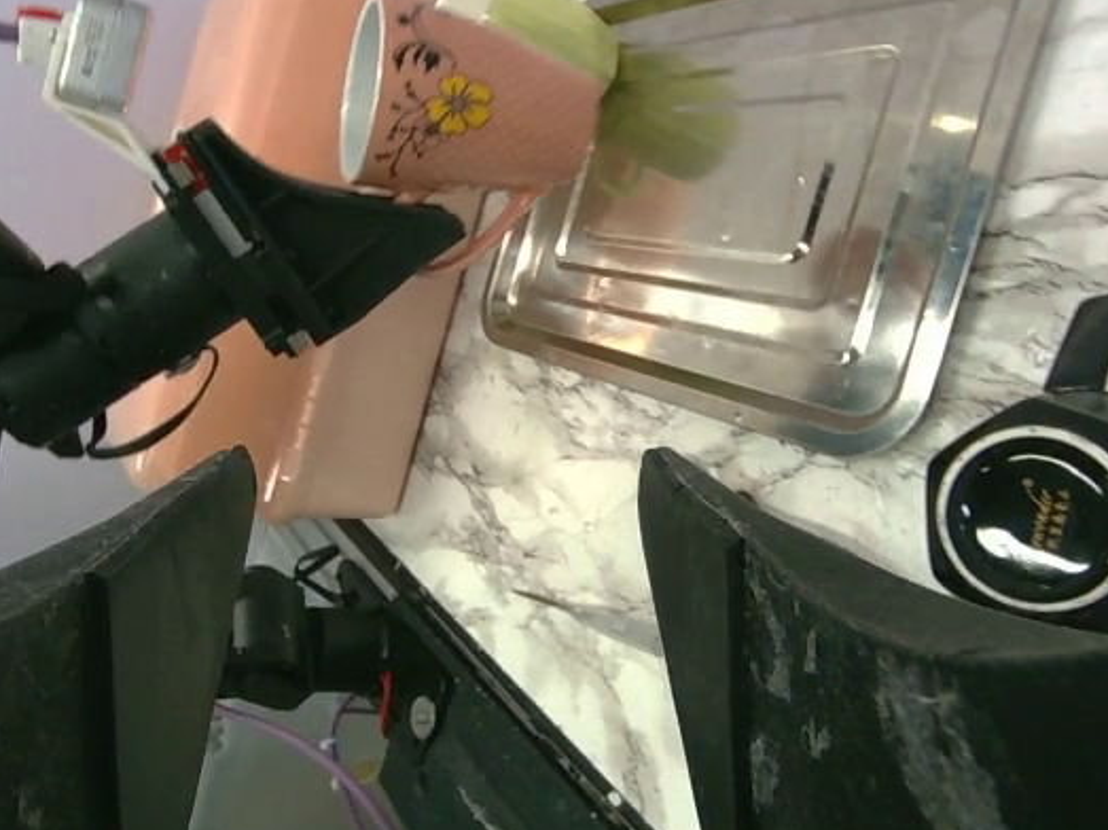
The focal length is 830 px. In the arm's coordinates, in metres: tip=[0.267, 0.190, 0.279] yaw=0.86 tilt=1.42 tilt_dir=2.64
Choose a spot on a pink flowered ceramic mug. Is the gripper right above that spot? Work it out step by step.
Pink flowered ceramic mug: pixel (469, 106)
Going straight down, the gripper lands at: (1070, 593)
Offset right in the image ≈ -0.099 m
Offset up in the image ≈ 0.197 m
Image right, in the arm's axes = (cos(yaw), sin(yaw)) = (cos(0.86), sin(0.86)) = (0.652, 0.758)
Image up, in the arm's axes = (-sin(yaw), cos(yaw)) = (-0.758, 0.652)
Move = offset right × image right + offset up × image up = -0.099 × (0.652, 0.758) + 0.197 × (-0.758, 0.652) = (-0.214, 0.053) m
New position = tip + move = (0.267, 0.190) + (-0.214, 0.053) = (0.053, 0.243) m
Distance to move = √((-0.214)² + 0.053²) = 0.220 m
Lined up (within 0.02 m)? 0.220 ≥ 0.02, so no
